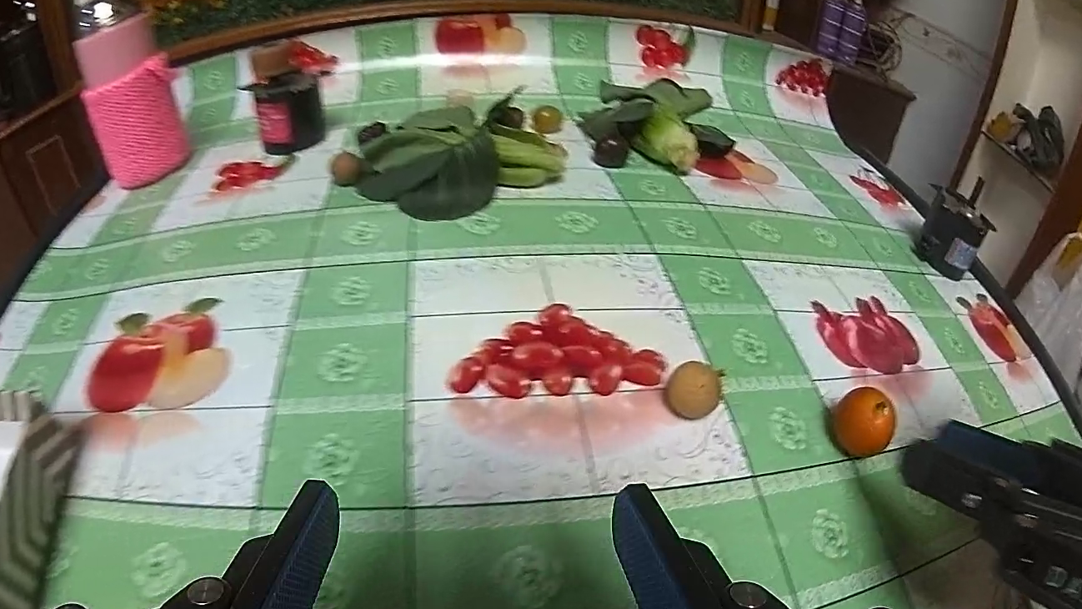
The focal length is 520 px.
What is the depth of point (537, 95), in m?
0.447
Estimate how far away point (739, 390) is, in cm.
21.3
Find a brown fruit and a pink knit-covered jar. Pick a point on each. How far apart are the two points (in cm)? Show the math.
Brown fruit: at (693, 390), depth ≈ 19.0 cm
Pink knit-covered jar: at (135, 108), depth ≈ 30.6 cm
Offset in the image plane ≈ 41.7 cm
Depth offset = 30.6 - 19.0 = 11.6 cm
Distance = √(offset in the image plane² + depth offset²) = √(41.7² + 11.6²) = 43.3 cm
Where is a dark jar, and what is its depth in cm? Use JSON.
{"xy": [289, 113], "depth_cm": 34.6}
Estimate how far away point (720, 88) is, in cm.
46.0
